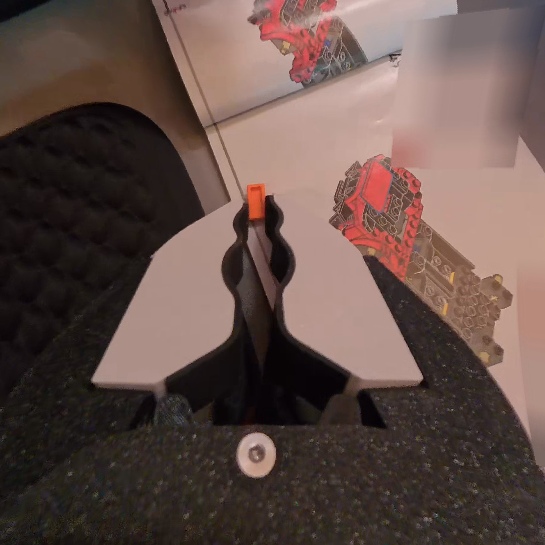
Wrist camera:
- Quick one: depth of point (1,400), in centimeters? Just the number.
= 13.2
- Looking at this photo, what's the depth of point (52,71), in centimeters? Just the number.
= 16.5
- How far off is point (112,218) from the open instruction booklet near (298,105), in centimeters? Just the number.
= 10.0
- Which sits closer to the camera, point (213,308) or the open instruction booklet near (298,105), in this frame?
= point (213,308)
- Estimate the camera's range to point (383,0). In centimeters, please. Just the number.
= 13.7
